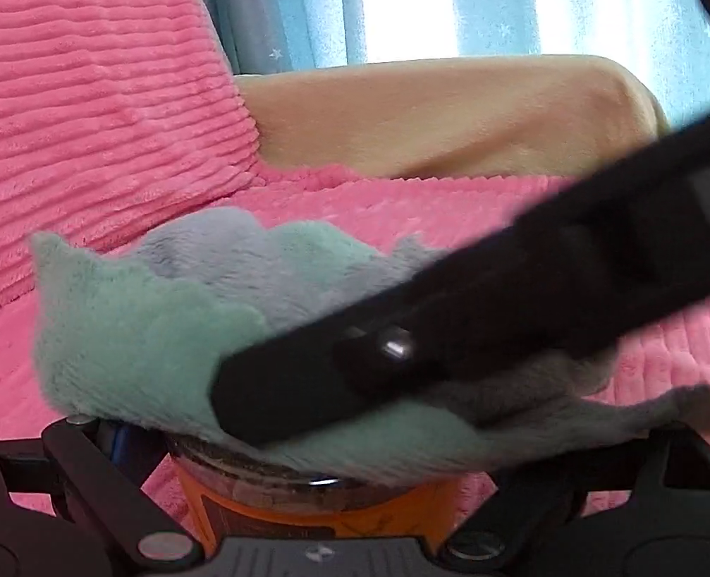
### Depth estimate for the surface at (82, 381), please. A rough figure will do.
about 10 cm

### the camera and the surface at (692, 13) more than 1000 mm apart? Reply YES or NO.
NO

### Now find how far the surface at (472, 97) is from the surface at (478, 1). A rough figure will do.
about 20 cm

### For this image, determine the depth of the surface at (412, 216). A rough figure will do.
about 51 cm

